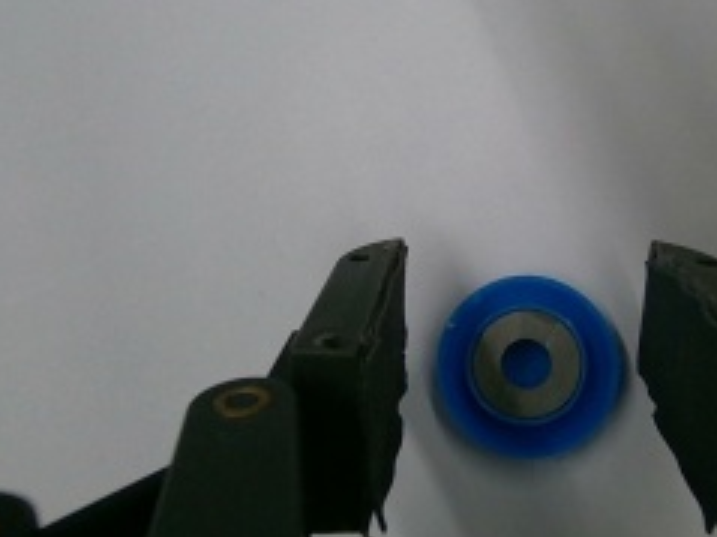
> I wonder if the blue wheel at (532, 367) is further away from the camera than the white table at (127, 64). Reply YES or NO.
NO
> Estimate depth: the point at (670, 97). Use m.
Approximately 0.116 m
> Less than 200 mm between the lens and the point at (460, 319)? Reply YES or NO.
YES
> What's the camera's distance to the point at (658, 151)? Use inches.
Approximately 4.5 in
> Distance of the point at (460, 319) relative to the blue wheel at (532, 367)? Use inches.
Approximately 0.6 in
